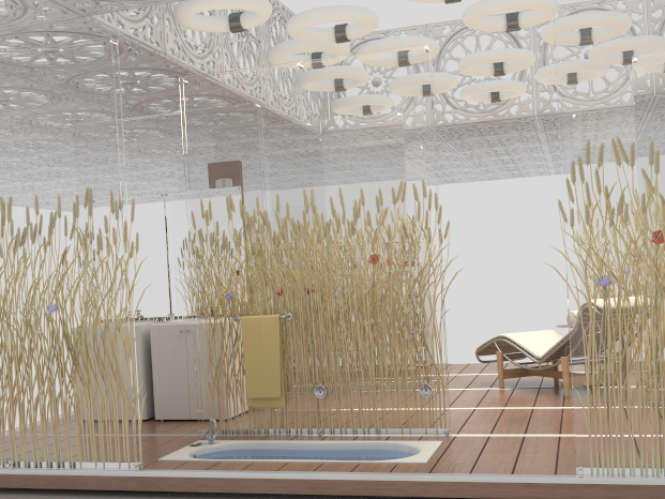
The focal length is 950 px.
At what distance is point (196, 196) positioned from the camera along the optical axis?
6833 mm

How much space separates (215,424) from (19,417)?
132cm

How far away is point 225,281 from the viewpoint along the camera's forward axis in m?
6.77

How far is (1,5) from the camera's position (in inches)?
216

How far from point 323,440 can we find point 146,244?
9.24 ft

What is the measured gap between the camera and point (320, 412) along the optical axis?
6.58m

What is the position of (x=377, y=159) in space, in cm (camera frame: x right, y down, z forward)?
(30, -61, 652)

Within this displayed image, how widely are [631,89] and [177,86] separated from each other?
4.23 m

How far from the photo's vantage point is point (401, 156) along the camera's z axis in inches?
255

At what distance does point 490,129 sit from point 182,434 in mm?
6434

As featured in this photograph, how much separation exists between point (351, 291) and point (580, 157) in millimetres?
2064

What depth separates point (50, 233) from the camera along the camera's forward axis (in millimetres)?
5728

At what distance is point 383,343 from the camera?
21.3 ft

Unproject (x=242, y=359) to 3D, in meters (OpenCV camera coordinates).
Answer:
(-0.64, 0.78, 6.73)

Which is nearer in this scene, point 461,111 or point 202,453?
point 202,453

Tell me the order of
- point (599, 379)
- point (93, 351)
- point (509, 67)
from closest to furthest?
point (599, 379) → point (93, 351) → point (509, 67)

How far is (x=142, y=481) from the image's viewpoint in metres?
5.57

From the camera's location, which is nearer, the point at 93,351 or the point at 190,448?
the point at 93,351

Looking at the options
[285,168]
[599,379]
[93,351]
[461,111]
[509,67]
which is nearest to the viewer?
[599,379]

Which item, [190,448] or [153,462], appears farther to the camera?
[190,448]

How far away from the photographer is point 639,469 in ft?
16.0

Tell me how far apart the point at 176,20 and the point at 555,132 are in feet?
22.6

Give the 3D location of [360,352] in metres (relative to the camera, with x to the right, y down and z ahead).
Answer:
(0.19, 0.71, 6.52)
